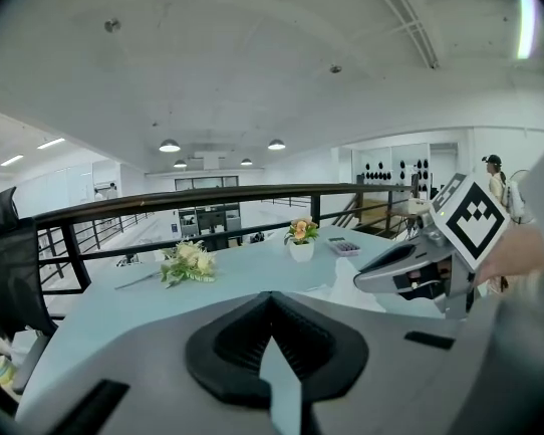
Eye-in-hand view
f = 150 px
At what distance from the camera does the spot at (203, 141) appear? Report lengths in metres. 4.733
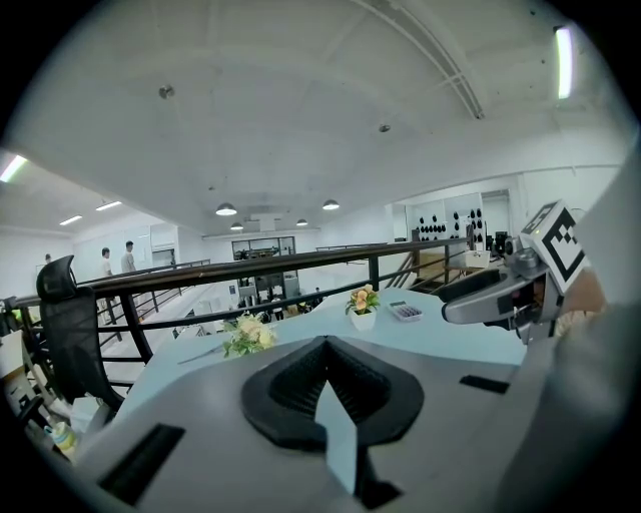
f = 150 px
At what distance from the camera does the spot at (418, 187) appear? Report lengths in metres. 3.195
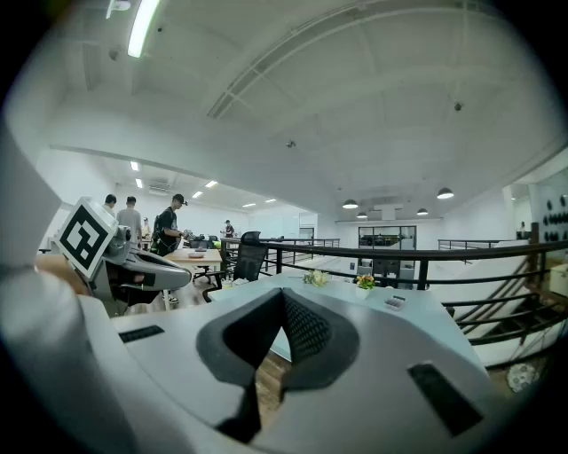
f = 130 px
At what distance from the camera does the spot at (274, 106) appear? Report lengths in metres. 2.094
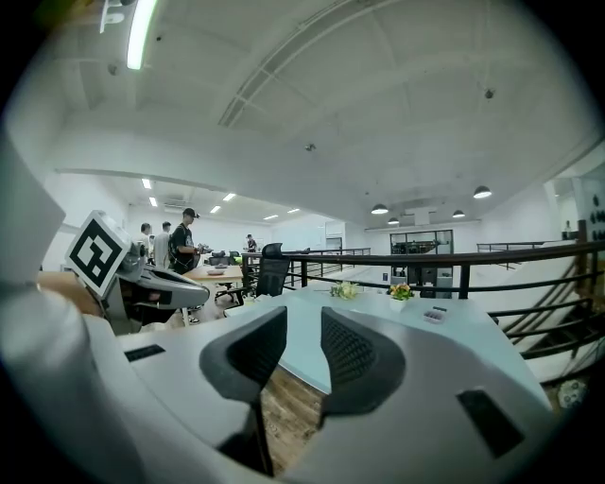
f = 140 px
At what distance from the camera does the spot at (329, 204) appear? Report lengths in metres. 4.338
